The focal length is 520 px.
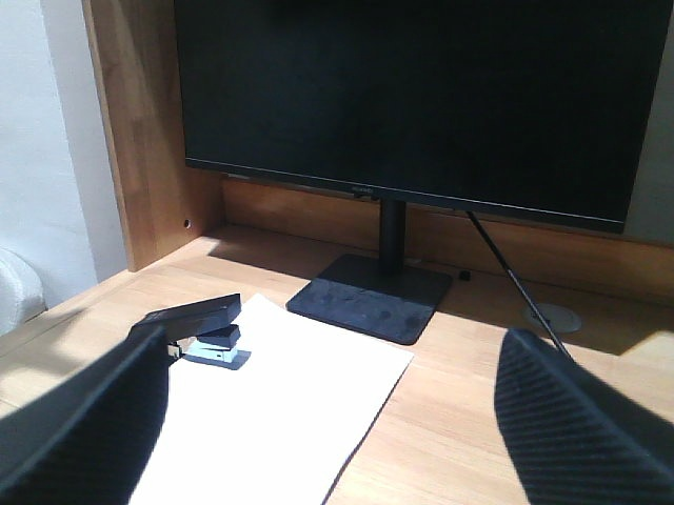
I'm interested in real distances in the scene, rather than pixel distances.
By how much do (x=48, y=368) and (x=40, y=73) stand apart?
0.389 meters

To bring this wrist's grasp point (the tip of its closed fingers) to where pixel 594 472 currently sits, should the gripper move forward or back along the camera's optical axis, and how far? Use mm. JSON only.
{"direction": "back", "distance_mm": 38}

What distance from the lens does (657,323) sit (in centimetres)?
62.6

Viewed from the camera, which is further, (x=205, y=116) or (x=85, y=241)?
(x=85, y=241)

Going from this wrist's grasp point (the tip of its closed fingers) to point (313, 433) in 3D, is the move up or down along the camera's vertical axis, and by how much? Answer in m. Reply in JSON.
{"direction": "down", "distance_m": 0.145}

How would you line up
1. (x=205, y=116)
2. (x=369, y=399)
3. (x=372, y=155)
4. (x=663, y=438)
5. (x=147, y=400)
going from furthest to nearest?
1. (x=205, y=116)
2. (x=372, y=155)
3. (x=369, y=399)
4. (x=147, y=400)
5. (x=663, y=438)

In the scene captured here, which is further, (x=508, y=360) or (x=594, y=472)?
(x=508, y=360)

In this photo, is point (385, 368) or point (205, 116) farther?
point (205, 116)

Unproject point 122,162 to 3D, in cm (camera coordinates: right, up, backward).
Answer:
(-28.2, 9.8, -70.0)

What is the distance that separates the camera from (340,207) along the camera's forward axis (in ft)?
2.682

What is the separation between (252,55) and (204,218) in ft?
1.134

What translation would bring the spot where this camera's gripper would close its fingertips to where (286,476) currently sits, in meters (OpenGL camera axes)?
(-0.037, -0.162, -0.297)

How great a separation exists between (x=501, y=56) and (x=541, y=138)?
0.086m

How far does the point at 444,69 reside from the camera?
517mm

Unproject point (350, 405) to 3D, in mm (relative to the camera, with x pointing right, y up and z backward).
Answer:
(15, -161, -493)

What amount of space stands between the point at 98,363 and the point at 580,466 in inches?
3.40

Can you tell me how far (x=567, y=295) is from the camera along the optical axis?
2.265 feet

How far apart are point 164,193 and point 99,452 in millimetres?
735

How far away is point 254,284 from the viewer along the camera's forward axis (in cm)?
72.3

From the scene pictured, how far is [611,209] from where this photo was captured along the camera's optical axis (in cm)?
48.7

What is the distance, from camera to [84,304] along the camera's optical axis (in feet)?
2.236

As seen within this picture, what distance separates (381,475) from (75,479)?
388 millimetres

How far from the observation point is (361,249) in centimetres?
81.7

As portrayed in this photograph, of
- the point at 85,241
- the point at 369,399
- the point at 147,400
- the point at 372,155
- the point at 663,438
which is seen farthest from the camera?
the point at 85,241

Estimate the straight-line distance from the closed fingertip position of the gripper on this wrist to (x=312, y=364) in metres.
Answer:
0.442

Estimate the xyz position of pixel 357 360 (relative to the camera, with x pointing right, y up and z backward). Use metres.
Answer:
(0.025, -0.134, -0.558)

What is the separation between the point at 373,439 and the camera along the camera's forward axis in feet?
1.508
